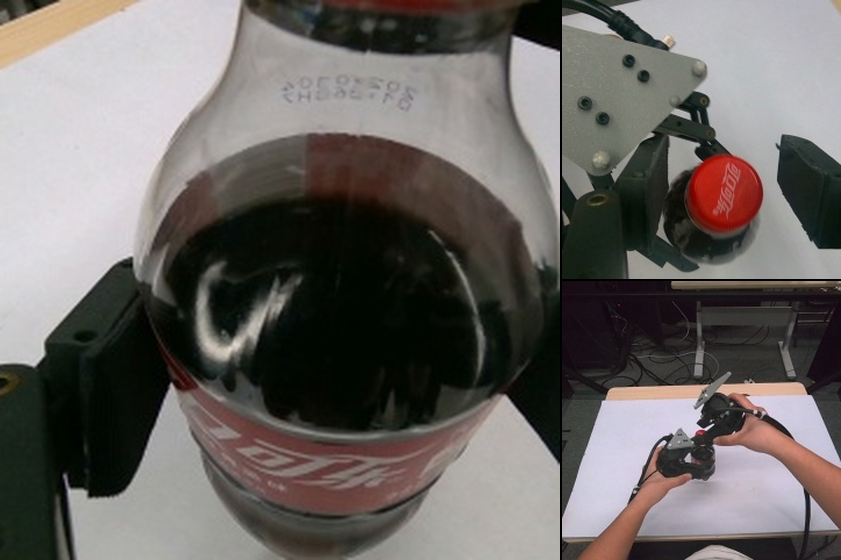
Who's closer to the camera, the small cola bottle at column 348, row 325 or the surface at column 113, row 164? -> The small cola bottle at column 348, row 325
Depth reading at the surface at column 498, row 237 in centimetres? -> 6.4 cm
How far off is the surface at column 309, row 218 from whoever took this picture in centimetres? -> 6.3 cm
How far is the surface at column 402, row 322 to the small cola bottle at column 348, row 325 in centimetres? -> 0.7 cm
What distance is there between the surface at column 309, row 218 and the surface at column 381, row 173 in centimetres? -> 1.0 cm
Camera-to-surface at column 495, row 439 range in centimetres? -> 21.2 cm
